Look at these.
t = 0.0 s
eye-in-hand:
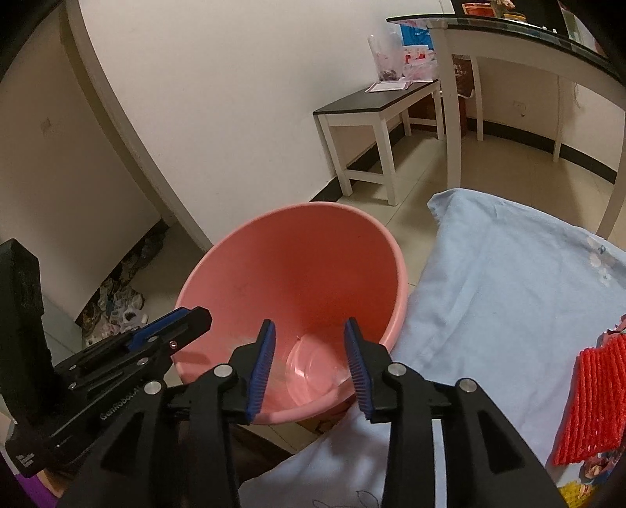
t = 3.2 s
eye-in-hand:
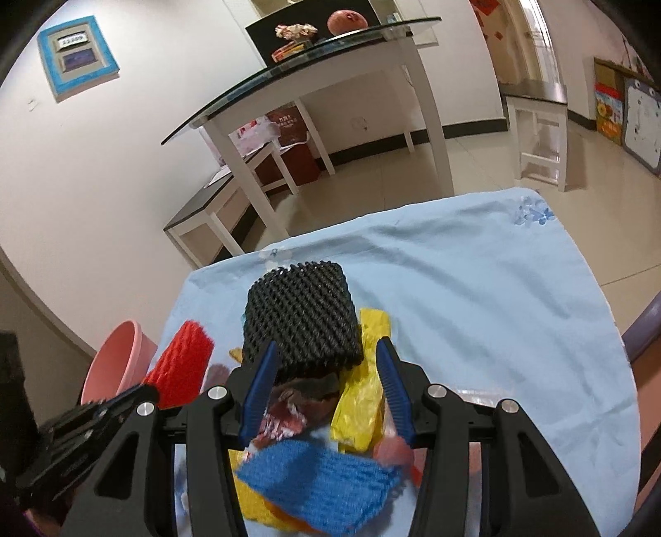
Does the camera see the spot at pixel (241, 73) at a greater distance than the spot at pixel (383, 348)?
Yep.
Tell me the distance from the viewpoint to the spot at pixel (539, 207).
7.3 inches.
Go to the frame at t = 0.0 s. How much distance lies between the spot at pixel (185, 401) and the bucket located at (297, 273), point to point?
10.1 inches.
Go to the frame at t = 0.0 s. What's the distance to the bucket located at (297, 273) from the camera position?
12.4 inches.
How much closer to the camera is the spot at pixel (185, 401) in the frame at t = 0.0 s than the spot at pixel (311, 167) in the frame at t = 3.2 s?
66.5 inches.
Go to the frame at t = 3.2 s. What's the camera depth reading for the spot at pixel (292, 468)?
4.5 inches.
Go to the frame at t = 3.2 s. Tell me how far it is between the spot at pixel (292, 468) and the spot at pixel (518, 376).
5.9 inches.
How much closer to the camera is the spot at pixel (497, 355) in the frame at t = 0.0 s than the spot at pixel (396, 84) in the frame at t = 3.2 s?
46.4 inches.
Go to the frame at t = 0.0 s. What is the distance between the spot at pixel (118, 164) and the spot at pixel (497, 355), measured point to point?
80.1 inches.
